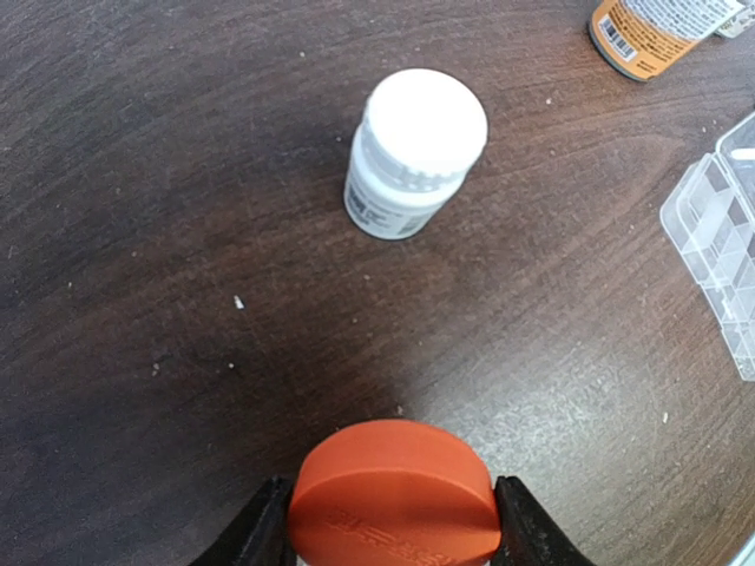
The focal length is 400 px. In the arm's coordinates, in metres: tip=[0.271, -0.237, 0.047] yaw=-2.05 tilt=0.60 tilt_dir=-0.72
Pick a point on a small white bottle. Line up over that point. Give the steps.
Small white bottle: at (420, 136)
Spot straight below the gripper: (392, 500)
Offset right in the picture ≈ 0.001 m
Offset up in the picture ≈ 0.086 m
Picture right, in the arm's axes = (cos(yaw), sin(yaw)) = (cos(-2.05), sin(-2.05)) = (-0.461, -0.887)
Picture up, in the arm's axes = (-sin(yaw), cos(yaw)) = (0.887, -0.461)
Move = offset right · picture right + offset up · picture up = 0.001 · (-0.461, -0.887) + 0.086 · (0.887, -0.461) = (0.076, -0.041) m
Goal = tip + move = (0.271, -0.237) + (0.076, -0.041) = (0.347, -0.278) m
Length of the move = √(0.076² + (-0.041)²) = 0.086 m
Lined up to begin with (within 0.02 m)? 0.086 ≥ 0.02, so no
